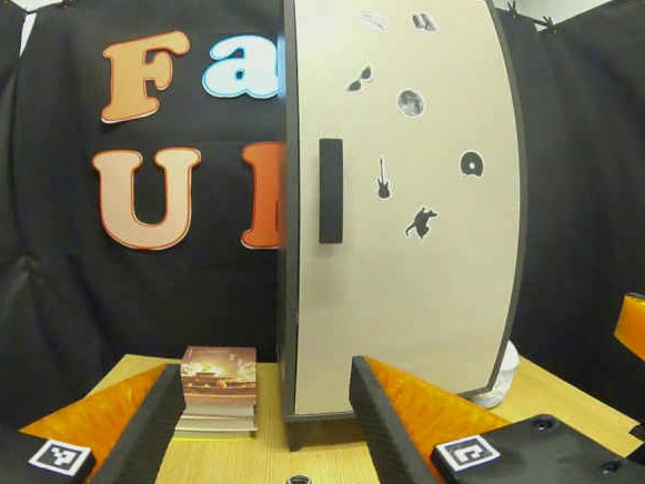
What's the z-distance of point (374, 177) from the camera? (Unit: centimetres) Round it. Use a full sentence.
Measured from the camera, point (374, 177) is 48 cm away.
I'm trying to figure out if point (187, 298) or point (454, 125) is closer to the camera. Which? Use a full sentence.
Comparing point (187, 298) and point (454, 125), the smaller distance from the camera belongs to point (454, 125).
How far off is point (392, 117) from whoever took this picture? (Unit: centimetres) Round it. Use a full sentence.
In this image, the depth of point (392, 117) is roughly 47 cm.
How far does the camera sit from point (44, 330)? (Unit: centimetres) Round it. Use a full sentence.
From where the picture was taken, point (44, 330) is about 83 cm away.
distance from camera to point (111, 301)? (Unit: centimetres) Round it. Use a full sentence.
As far as I can tell, point (111, 301) is 95 cm from the camera.
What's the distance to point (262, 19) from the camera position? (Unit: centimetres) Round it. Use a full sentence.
As far as I can tell, point (262, 19) is 91 cm from the camera.
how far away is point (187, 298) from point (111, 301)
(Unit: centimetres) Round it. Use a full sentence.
The straight-line distance between point (111, 301) and point (187, 298) is 25 cm.
